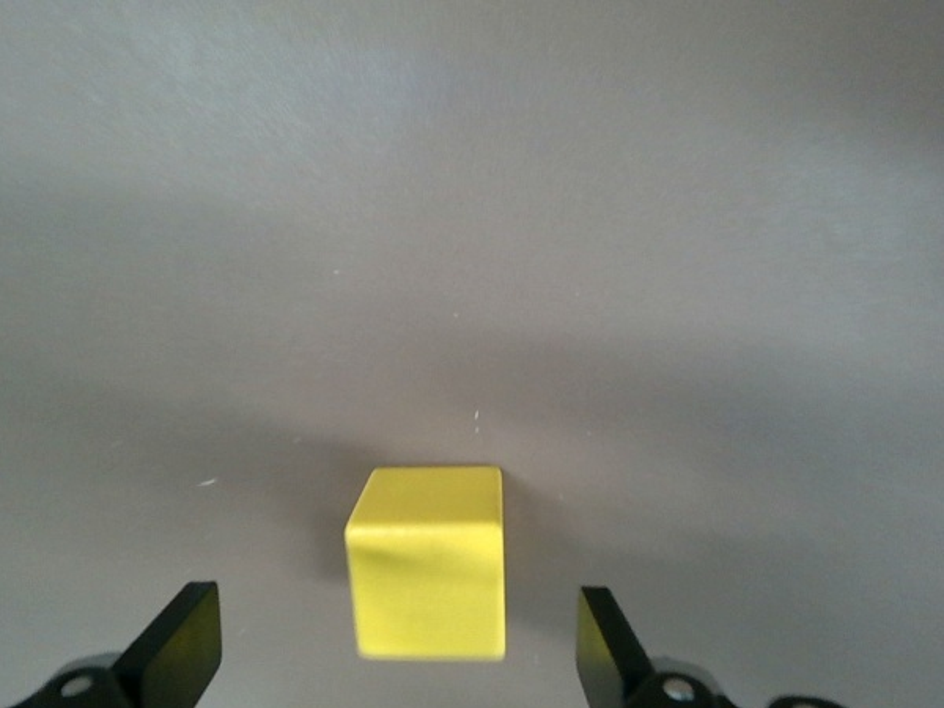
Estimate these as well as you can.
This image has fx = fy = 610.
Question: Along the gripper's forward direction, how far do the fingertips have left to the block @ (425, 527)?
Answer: The block @ (425, 527) is 3 cm ahead.

